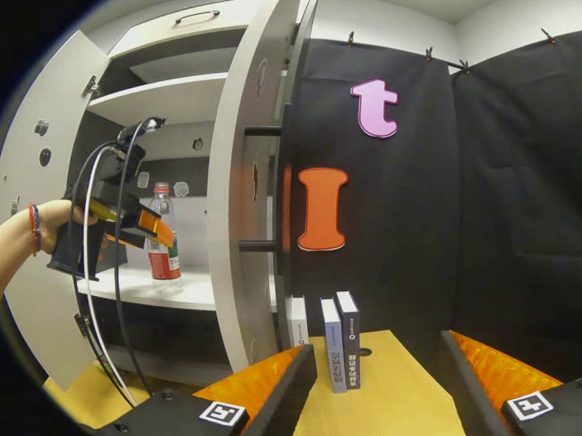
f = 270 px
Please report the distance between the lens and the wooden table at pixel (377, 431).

38.8 centimeters.

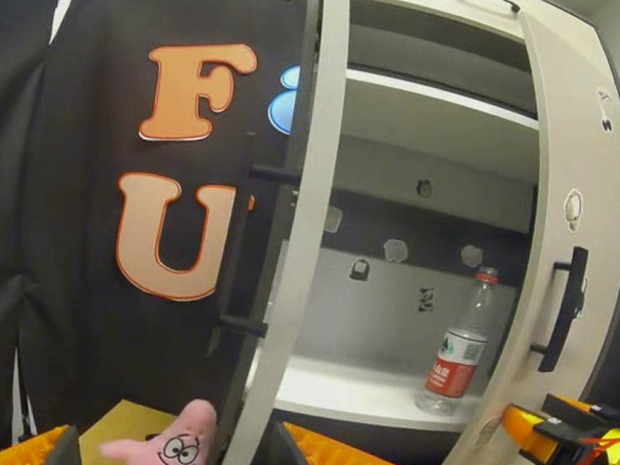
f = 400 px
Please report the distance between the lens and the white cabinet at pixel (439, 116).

53.5 centimeters.

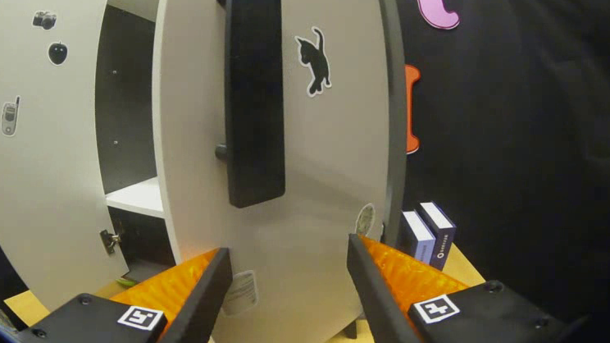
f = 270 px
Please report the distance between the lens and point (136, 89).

49.8 centimeters.

